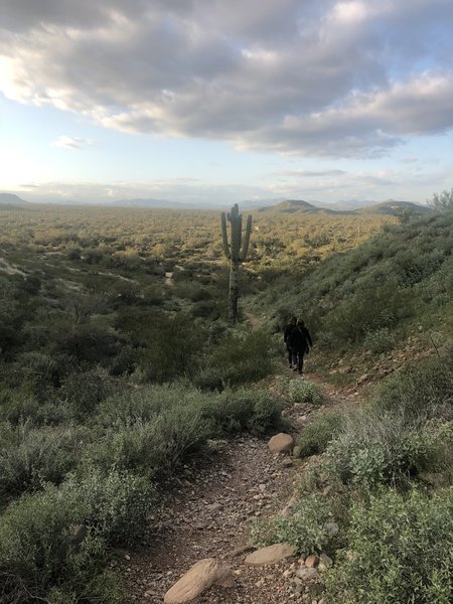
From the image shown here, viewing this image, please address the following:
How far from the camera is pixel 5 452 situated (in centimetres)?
502

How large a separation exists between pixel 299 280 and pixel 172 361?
49.9 feet

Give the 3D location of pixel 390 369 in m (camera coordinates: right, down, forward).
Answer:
(3.51, 1.46, 8.94)

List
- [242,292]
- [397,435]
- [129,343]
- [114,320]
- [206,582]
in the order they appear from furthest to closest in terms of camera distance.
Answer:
[242,292] → [114,320] → [129,343] → [397,435] → [206,582]

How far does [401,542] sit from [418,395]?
350cm

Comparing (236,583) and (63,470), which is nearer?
(236,583)

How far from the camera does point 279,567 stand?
327cm

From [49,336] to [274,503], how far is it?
12.3m

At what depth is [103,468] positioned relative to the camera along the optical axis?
4.77m

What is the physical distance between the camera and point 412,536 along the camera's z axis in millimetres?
2307

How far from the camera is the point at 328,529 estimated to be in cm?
335

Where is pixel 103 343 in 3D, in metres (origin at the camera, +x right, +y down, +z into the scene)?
(-4.50, 1.52, 15.20)

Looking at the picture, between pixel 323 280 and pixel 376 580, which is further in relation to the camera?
pixel 323 280

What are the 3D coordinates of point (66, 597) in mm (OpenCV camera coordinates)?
(-1087, 2013, 2842)

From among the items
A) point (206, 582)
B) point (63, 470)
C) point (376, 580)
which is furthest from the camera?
point (63, 470)

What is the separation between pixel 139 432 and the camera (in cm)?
546

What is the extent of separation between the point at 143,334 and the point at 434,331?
10785 mm

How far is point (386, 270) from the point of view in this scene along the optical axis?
14.8 meters

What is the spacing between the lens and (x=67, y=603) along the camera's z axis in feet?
9.14

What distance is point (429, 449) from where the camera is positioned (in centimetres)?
391

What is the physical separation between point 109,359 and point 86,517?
34.5 feet

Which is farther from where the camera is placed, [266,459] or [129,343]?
[129,343]

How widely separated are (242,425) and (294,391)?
196 centimetres
